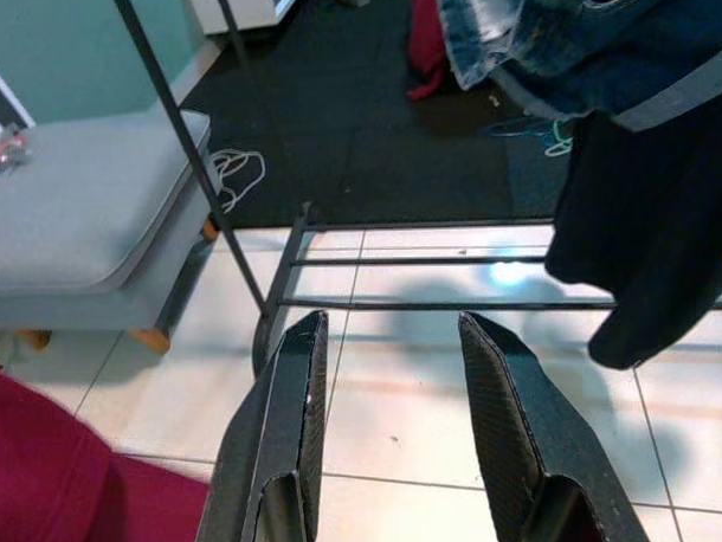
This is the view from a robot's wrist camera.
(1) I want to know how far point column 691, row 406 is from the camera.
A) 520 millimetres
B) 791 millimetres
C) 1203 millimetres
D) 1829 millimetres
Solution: B)
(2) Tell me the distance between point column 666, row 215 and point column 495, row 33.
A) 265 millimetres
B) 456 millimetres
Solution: A)
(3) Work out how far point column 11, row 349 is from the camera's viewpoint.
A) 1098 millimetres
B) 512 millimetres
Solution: A)
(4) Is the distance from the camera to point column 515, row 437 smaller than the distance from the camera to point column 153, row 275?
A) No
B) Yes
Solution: B)
